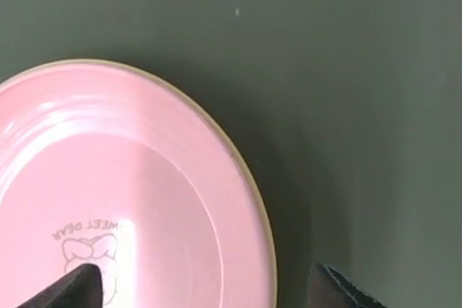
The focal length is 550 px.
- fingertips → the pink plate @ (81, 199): 13.9 cm.
